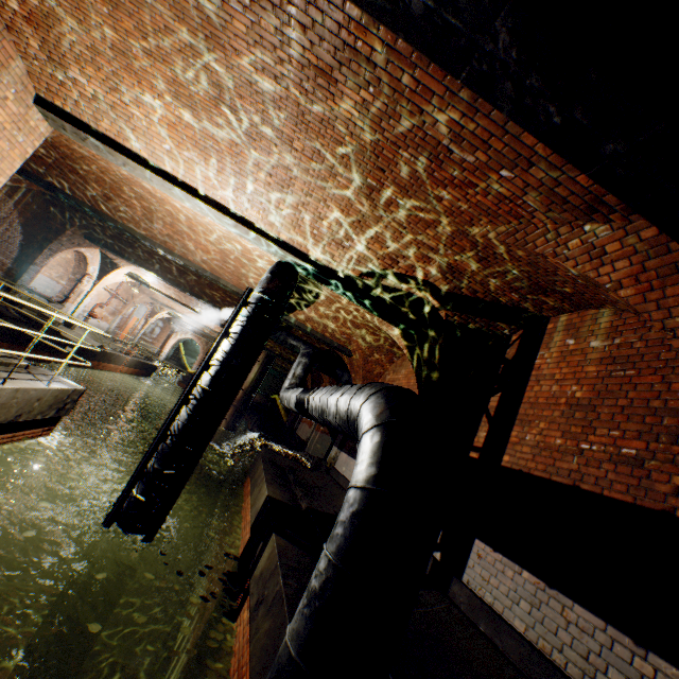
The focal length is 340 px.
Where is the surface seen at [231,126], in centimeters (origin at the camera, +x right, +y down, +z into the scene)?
(-153, -303, 483)

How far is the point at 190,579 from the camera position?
416 inches

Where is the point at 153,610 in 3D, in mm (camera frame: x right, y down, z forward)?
(-5103, 7429, 9305)

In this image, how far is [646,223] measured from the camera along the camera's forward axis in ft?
9.86

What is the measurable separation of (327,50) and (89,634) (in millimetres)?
8131

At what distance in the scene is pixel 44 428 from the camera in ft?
23.7

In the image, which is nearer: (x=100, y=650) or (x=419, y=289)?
(x=419, y=289)

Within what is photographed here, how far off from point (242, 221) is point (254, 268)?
11.2ft

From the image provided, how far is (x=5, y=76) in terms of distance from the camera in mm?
5305

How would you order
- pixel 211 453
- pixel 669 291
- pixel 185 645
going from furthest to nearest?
pixel 211 453, pixel 185 645, pixel 669 291

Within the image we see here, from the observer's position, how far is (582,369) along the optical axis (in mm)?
4418

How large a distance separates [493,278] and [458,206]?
5.03 feet

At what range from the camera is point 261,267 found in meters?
9.55

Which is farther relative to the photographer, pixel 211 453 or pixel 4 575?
pixel 211 453

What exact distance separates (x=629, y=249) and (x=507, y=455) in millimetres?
2999

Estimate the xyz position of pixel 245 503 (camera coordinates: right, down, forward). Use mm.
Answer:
(-2547, 4447, 9211)

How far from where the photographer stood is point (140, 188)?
8.34m

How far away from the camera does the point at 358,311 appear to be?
9086 millimetres

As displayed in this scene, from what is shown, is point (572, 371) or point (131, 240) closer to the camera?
point (572, 371)

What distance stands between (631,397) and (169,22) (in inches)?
257

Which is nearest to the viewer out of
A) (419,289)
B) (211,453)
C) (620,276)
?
(620,276)

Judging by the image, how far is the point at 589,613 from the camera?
10.0 ft

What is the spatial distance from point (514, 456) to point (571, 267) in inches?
102
